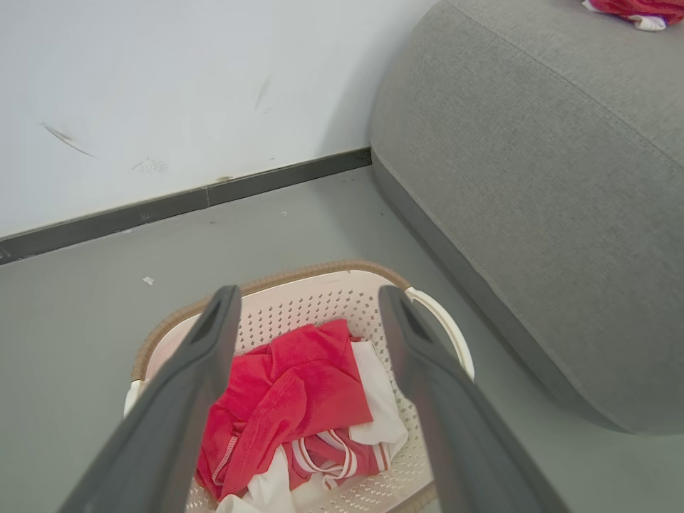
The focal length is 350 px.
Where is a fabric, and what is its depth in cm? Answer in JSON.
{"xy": [576, 152], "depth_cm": 32.0}
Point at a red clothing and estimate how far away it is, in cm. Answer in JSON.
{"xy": [293, 397], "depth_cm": 38.3}
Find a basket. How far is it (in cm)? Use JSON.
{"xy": [315, 294], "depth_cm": 40.0}
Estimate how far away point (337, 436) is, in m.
0.369
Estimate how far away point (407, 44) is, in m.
0.452
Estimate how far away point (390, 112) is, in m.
0.498
